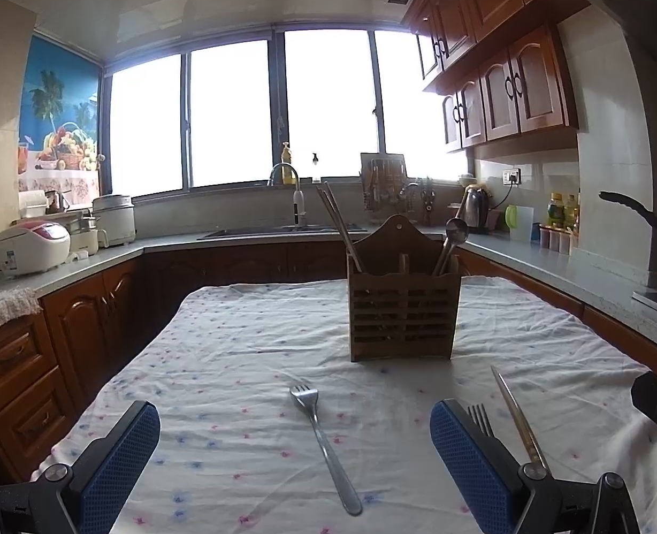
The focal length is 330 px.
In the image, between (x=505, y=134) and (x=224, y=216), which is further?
(x=224, y=216)

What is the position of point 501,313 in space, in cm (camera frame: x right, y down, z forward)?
(34.1, 8.0, 58.2)

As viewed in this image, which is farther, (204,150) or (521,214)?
(204,150)

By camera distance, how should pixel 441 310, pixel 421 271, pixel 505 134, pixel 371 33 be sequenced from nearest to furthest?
pixel 441 310, pixel 421 271, pixel 505 134, pixel 371 33

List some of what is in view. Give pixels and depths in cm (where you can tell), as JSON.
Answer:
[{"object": "white floral cloth", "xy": [237, 348], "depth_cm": 45.8}, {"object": "spoon", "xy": [453, 238], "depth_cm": 43.2}, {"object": "steel fork", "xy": [326, 447], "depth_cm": 26.1}, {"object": "wooden slatted utensil holder", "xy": [404, 311], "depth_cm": 41.5}, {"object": "sink", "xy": [285, 231]}, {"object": "chopsticks", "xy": [518, 420], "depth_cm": 27.5}]

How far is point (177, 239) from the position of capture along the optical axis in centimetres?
163.5

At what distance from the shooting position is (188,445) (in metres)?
0.252

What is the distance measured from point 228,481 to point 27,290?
91.3 centimetres

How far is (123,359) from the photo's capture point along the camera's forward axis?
3.844 feet

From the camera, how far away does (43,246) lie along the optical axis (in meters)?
0.917

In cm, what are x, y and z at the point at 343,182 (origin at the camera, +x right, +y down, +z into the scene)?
(9.8, -53.1, 204.8)

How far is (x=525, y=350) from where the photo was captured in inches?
16.83

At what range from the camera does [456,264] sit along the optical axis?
412mm

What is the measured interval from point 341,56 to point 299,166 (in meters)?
0.898

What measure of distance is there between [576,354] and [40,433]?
1.311 meters

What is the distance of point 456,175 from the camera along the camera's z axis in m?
2.202

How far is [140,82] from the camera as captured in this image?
74.14 inches

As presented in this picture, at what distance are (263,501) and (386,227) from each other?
0.370 meters
